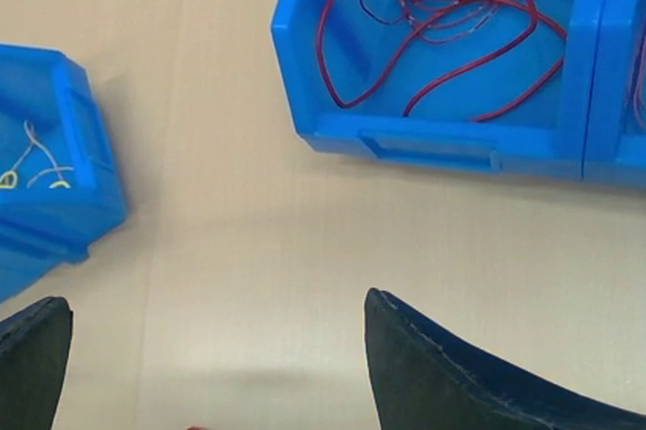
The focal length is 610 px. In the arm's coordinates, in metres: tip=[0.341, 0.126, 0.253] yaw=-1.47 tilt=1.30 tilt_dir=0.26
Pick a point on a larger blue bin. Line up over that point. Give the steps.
Larger blue bin: pixel (634, 155)
Where the gripper would land: (432, 395)
Offset right in the image ≈ 0.114 m
Offset up in the image ≈ 0.090 m
Image right, in the arm's axes = (cos(yaw), sin(yaw)) = (cos(-1.47), sin(-1.47)) = (0.101, -0.995)
Image up, in the arm's axes = (-sin(yaw), cos(yaw)) = (0.995, 0.101)
Move = offset right · image right + offset up · image up = 0.114 · (0.101, -0.995) + 0.090 · (0.995, 0.101) = (0.101, -0.104) m
Target = tip + move = (0.341, 0.126) + (0.101, -0.104) = (0.442, 0.022) m
Length of the move = √(0.101² + (-0.104)²) = 0.145 m
Lined up before the move (within 0.02 m)? 0.145 ≥ 0.02, so no
